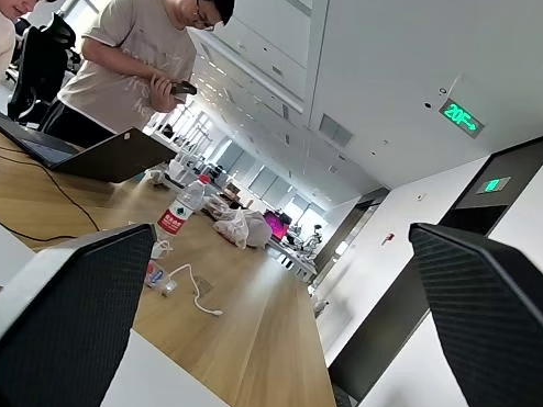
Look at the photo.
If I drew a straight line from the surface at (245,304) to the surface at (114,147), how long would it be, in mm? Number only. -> 533
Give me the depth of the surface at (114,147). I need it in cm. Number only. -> 88.7
